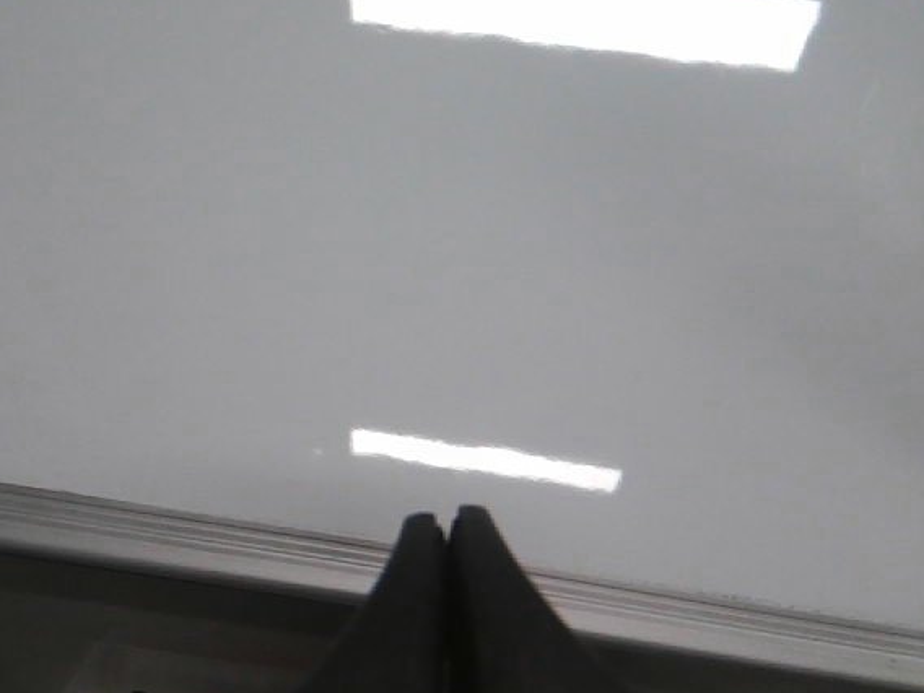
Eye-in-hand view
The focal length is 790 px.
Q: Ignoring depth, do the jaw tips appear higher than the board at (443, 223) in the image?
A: no
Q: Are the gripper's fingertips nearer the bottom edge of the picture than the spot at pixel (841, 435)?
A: yes
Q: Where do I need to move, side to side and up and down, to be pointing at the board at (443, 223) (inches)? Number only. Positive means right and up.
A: 0.0, 0.6
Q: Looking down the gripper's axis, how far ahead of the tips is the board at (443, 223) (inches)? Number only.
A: 7.0
